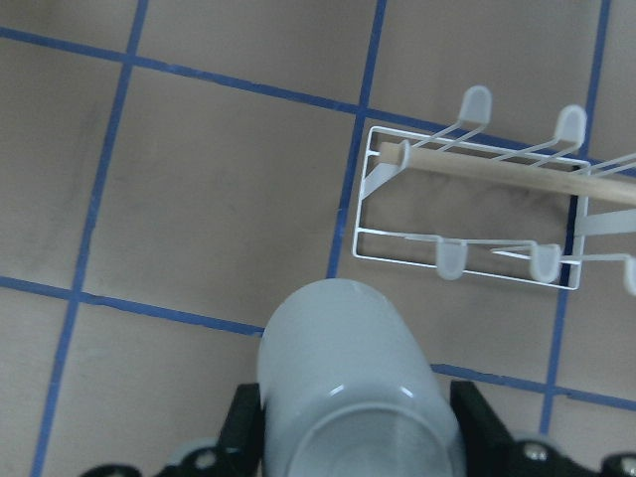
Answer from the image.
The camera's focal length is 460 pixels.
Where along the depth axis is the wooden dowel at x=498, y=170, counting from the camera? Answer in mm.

Roughly 293 mm.

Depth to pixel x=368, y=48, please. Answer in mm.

470 mm, roughly.

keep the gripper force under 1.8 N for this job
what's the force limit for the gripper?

the gripper force should stay under 1.8 N.

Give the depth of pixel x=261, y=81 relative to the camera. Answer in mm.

About 462 mm.

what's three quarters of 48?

it's 36

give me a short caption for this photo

a gripper's view of a white wire rack on a blue-lined grid.

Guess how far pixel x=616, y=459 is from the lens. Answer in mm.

I'd say 102 mm.

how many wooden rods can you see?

there's just one.

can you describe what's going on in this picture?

a white wire rack with rounded tabs lies on a tan surface marked with a grid of blue lines, and a wooden rod runs across it. a shiny, rounded pale grey object fills the bottom middle of the view, with dark gripper parts on either side of it.

